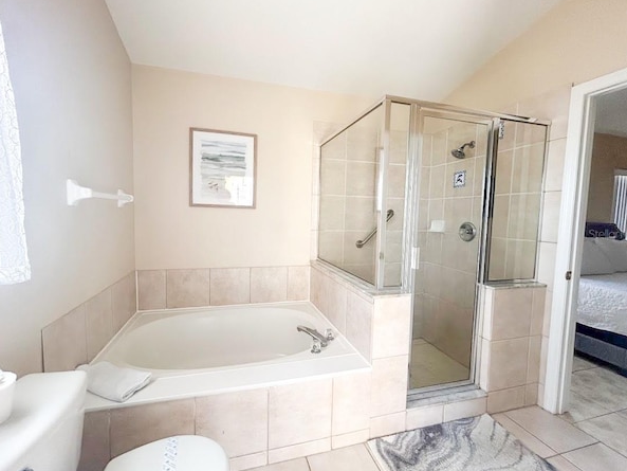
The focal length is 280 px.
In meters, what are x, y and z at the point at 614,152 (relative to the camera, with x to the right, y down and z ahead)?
(3.88, -1.07, 3.74)

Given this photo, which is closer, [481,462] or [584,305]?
[481,462]

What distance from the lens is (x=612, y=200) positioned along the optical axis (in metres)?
3.79

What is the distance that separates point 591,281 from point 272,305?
2.95m

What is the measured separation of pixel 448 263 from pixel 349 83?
5.33 ft

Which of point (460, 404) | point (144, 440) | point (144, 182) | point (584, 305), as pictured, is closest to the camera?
point (144, 440)

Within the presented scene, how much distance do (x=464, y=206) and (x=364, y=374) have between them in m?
1.33

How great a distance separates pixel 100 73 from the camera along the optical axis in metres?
1.47

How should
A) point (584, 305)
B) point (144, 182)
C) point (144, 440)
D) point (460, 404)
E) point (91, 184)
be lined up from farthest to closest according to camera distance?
1. point (584, 305)
2. point (144, 182)
3. point (460, 404)
4. point (91, 184)
5. point (144, 440)

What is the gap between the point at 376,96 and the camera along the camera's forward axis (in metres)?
2.48

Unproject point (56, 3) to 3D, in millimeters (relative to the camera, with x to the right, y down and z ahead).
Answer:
(-1019, -917, 1065)

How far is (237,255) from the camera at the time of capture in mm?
2260

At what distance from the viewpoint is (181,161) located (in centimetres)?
206

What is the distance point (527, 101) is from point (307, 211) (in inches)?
67.5

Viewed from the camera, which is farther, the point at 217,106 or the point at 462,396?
the point at 217,106

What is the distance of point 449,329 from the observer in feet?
7.06

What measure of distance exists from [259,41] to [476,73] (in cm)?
174

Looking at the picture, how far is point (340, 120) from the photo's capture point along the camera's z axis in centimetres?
244

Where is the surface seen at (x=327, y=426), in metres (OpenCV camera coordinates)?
(0.07, 0.95, 1.40)

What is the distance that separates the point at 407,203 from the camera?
1634 millimetres

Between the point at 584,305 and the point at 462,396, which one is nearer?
the point at 462,396

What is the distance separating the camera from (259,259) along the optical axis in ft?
7.59

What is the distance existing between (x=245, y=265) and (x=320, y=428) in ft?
4.22
